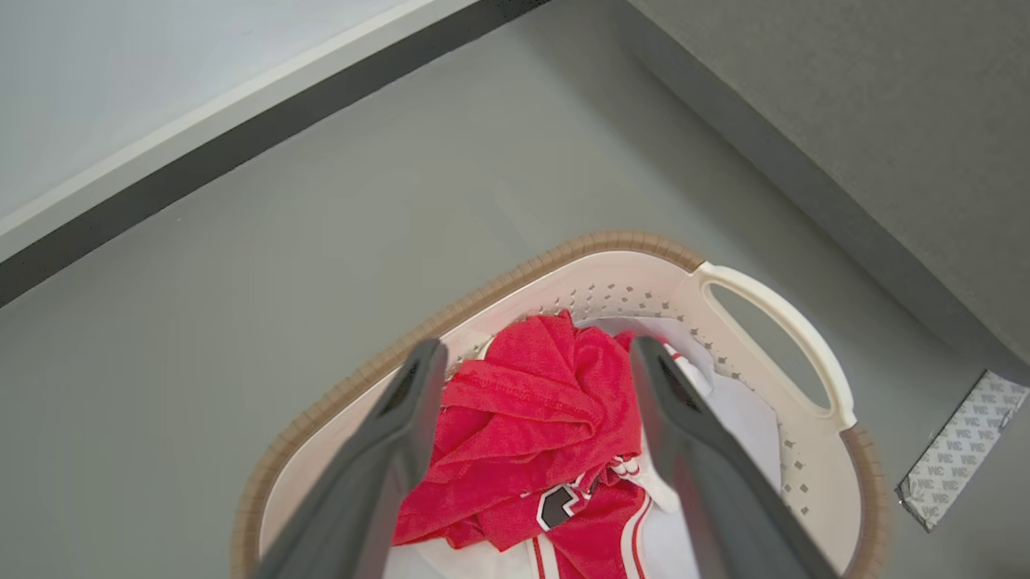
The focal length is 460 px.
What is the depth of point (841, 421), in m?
0.23
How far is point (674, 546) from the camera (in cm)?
30.0
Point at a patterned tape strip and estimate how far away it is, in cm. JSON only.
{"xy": [962, 448], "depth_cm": 37.8}
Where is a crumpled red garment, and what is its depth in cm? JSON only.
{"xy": [529, 424], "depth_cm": 26.9}
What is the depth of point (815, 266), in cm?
43.0
